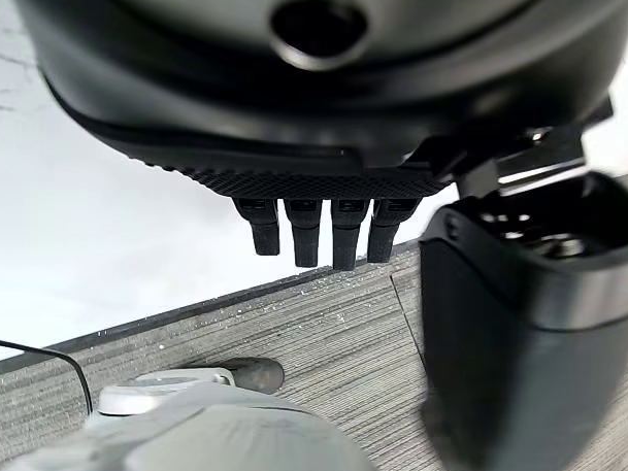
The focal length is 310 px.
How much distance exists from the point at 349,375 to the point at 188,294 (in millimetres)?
327

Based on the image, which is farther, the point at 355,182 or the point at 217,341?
the point at 217,341

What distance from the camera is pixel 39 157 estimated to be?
0.902 feet

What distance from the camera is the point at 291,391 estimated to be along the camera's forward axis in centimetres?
55.2

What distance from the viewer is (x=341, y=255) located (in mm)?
154

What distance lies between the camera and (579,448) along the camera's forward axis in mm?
82

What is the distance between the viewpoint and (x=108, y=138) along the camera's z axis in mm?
60

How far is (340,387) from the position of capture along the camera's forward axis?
577 mm

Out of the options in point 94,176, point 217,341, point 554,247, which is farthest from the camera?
point 217,341

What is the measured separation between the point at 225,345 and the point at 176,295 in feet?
0.394

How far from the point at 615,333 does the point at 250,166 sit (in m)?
0.083

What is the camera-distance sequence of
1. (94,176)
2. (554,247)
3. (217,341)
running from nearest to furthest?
(554,247)
(94,176)
(217,341)

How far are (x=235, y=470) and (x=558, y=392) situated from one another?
13.5 centimetres

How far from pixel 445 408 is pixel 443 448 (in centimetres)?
1.6

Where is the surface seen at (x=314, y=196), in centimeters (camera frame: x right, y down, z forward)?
(0.0, -1.1, 9.2)

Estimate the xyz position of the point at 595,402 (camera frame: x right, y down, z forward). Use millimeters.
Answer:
(71, 42, 73)

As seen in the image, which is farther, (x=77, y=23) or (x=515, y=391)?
(x=515, y=391)

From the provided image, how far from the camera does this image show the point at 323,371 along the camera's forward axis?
57.6 cm

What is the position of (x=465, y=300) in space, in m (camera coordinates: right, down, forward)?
(0.040, 0.017, 0.080)

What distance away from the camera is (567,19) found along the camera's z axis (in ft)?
0.140

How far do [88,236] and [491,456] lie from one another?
39.9 cm

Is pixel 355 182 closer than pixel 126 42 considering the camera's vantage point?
No

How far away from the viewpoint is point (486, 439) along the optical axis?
3.25 inches
